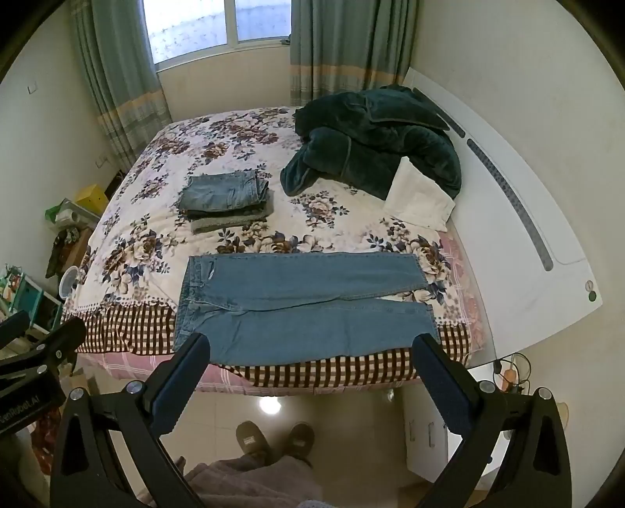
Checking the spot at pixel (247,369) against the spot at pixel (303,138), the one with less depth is the spot at pixel (247,369).
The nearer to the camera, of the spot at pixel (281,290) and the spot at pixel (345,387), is the spot at pixel (345,387).
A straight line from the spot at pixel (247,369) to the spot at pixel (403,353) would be 48 centimeters long.
